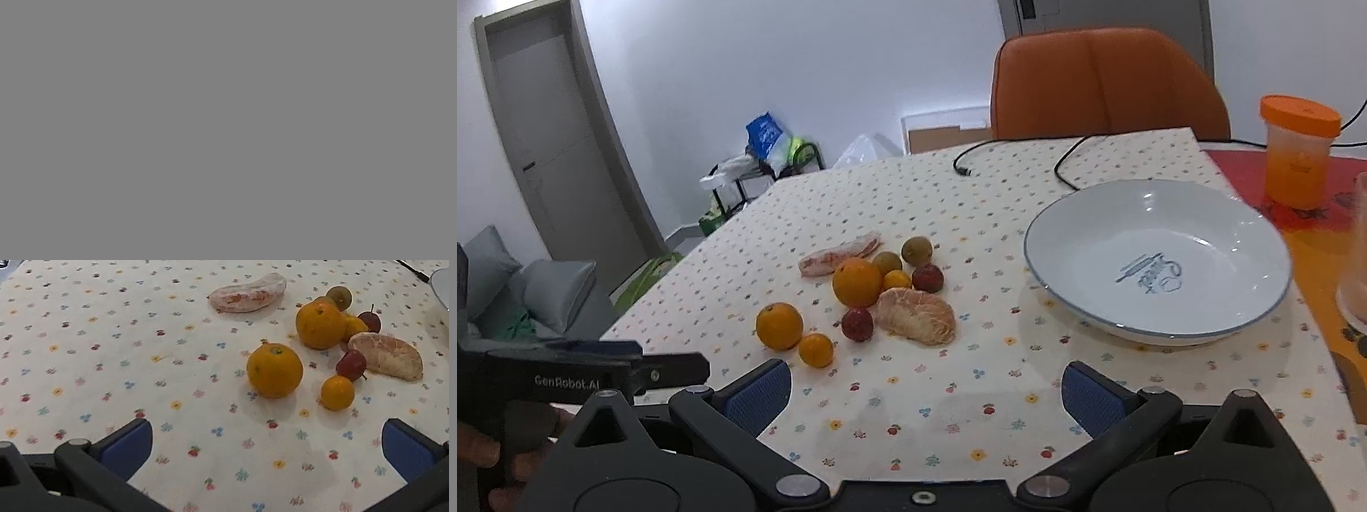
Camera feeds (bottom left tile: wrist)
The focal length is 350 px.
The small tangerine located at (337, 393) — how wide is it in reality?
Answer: About 26 mm, judging by the image.
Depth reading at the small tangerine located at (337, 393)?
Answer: 243 mm or so.
